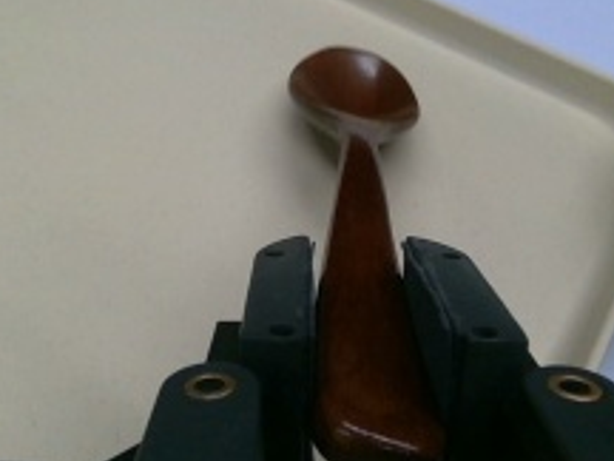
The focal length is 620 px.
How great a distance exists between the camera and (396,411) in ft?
0.259

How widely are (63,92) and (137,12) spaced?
0.051 m

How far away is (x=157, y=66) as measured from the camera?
0.708ft

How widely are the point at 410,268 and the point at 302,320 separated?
0.088 ft

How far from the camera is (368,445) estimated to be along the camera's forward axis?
0.075 metres

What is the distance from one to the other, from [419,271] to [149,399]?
3.00 inches

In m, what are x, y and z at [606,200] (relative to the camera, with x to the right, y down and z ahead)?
(0.094, -0.009, 0.194)

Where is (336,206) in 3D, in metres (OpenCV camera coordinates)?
(0.007, -0.006, 0.147)

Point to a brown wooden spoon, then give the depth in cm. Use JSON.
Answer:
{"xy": [362, 226], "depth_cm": 13.3}

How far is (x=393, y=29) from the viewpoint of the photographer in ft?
0.802

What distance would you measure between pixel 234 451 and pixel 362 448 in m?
0.021

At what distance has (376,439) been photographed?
0.075 m

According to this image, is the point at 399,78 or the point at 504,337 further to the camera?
the point at 399,78

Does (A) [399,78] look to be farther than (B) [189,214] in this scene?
Yes

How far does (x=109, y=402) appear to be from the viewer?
138 mm

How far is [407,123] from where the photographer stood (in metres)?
0.195

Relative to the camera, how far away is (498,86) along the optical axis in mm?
228
